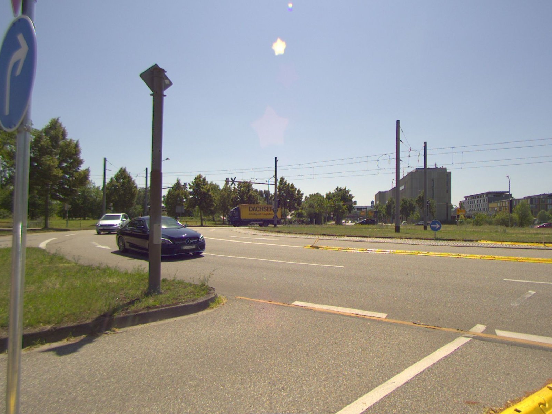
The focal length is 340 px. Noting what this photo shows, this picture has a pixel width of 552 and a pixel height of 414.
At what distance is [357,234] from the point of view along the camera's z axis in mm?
19916

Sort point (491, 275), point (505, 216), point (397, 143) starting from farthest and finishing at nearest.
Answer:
point (505, 216), point (397, 143), point (491, 275)

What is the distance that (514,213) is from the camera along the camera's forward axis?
7351 cm

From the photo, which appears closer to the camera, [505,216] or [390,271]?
[390,271]

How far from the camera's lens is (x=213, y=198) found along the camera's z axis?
63.8 meters

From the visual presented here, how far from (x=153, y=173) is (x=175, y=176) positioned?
67.1 metres

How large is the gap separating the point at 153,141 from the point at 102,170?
42594mm

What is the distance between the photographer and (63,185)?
37169 mm

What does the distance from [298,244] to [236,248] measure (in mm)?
3077

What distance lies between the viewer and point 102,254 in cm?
1197

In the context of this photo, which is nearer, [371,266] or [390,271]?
[390,271]

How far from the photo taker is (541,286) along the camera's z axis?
667 centimetres

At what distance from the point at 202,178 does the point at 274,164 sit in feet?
80.9

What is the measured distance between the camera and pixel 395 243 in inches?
607

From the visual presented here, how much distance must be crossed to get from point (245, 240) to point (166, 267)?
759cm

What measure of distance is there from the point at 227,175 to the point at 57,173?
19.8m

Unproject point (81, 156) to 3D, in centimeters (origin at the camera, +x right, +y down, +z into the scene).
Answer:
(-2151, -541, 3798)

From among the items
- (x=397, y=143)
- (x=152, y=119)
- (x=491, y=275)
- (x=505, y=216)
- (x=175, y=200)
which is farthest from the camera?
(x=505, y=216)

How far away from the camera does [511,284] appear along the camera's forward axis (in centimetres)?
686

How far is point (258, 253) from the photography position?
11.9 meters

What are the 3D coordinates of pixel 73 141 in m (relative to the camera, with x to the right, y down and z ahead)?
(-21.76, -6.79, 36.95)

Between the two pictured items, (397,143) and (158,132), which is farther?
(397,143)

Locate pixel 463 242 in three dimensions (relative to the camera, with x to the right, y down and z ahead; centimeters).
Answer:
(867, 155, 1552)
